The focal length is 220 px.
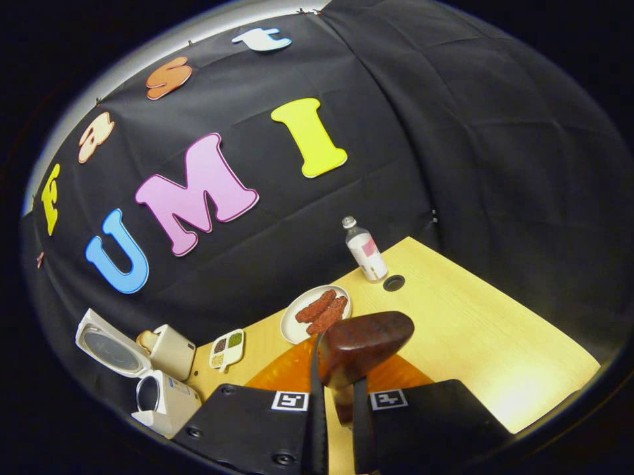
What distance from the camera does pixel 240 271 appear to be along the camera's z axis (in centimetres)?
67.2

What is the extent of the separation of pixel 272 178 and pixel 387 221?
18.05 inches

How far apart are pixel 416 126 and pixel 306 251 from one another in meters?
0.666

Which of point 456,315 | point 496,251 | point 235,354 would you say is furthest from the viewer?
point 496,251

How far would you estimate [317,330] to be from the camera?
1.488 ft

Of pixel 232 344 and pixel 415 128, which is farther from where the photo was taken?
pixel 415 128

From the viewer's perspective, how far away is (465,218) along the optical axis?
0.666 metres

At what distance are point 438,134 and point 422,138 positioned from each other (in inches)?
3.12

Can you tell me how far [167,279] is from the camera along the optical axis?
60.5cm

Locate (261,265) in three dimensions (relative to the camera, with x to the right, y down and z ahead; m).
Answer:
(-0.188, 0.105, 0.687)

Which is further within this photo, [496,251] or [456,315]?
[496,251]

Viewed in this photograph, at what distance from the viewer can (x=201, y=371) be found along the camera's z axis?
0.495 metres

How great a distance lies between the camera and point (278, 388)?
0.069m

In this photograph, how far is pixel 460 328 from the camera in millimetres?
278

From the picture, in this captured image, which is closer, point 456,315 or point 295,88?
point 456,315

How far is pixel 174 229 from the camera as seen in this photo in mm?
576

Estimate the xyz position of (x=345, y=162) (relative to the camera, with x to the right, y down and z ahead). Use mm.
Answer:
(93, -289, 673)

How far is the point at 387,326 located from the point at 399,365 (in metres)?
0.045

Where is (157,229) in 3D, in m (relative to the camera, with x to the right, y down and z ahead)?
(-0.533, -0.034, 0.557)

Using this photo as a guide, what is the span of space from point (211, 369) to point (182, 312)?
0.277 metres

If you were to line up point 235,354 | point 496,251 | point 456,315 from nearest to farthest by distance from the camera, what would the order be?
point 456,315
point 235,354
point 496,251

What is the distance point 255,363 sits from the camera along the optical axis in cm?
45.7

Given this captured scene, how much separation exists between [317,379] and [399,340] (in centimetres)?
4.9
